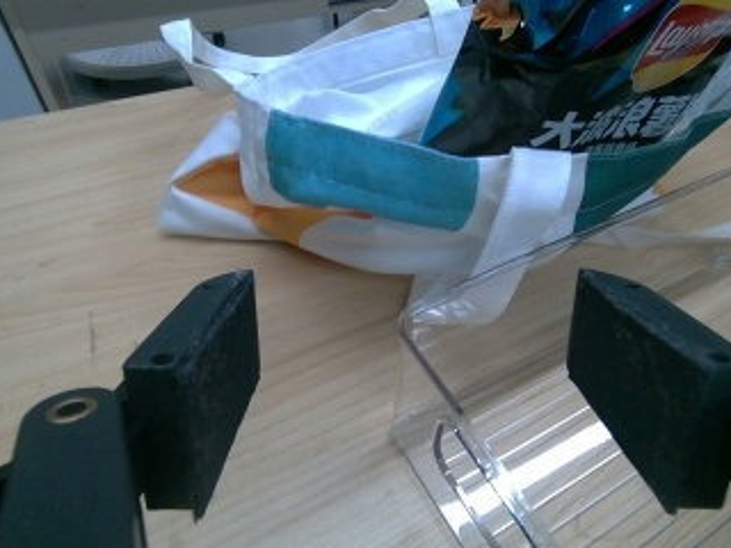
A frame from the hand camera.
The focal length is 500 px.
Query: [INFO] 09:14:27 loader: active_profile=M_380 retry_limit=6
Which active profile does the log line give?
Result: The log line gives the active profile as M_380.
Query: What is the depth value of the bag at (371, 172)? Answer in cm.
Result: I'd estimate 20.0 cm.
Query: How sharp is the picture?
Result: Slightly soft and grainy
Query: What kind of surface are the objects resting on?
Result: A light wood-grain tabletop
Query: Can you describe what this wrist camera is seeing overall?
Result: Two black gripper jaws frame the view over a table. Beyond them, a white fabric bag with teal and orange parts lies with a dark, shiny snack packet in its opening. A clear plastic container sits in front of the bag on the right.
